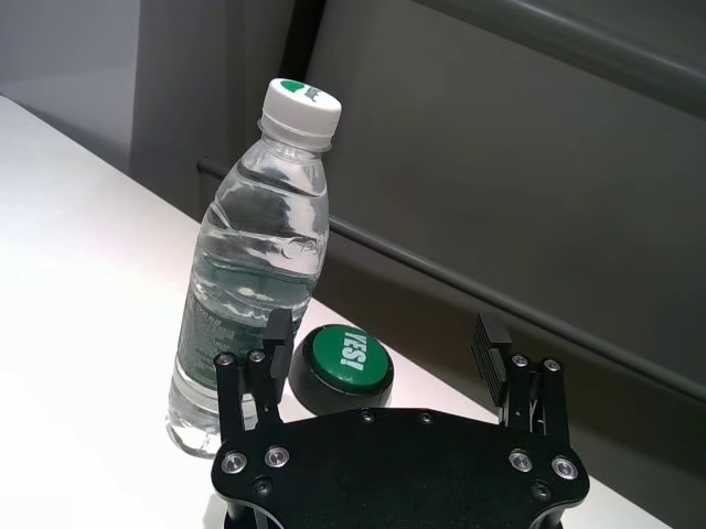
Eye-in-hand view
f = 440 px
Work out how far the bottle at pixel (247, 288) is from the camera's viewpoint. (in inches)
Approximately 7.7 inches.
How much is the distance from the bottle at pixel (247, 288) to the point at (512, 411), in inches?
Approximately 4.8 inches.
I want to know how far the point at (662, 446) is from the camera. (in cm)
Approximately 83.2 centimetres.
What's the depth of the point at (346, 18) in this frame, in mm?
Approximately 712 millimetres.
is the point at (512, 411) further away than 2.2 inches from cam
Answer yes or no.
Yes.
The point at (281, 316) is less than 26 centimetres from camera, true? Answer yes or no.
Yes.
